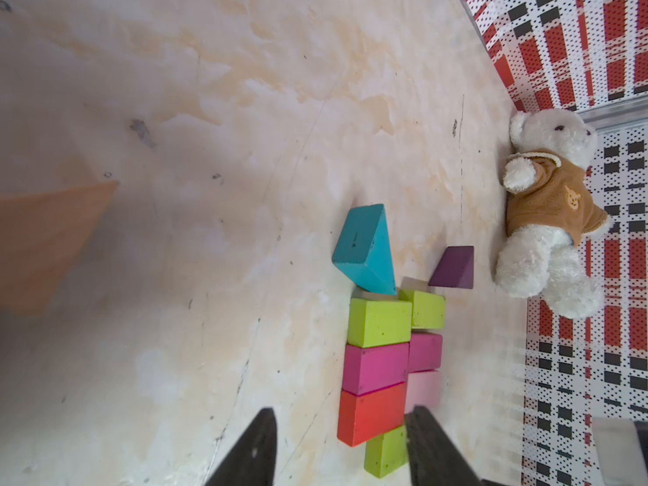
Edge to edge, the purple triangle at [454, 269] spans 3.4 centimeters.
The camera is separated from the purple triangle at [454, 269] by 29.1 centimeters.
A straight line from the purple triangle at [454, 269] to the teal triangle at [364, 249] would be 14.8 centimeters long.
